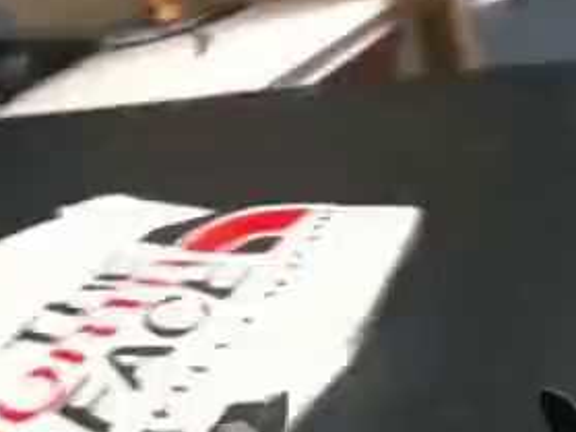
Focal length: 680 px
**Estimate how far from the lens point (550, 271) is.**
The camera is 30.5 centimetres from point (550, 271).

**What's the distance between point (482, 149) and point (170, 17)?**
approx 125.8 centimetres

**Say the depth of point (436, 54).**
121.3 centimetres or so.

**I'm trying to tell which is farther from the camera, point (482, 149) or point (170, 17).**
Point (170, 17) is more distant.

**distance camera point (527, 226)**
It's roughly 34.7 centimetres from the lens.

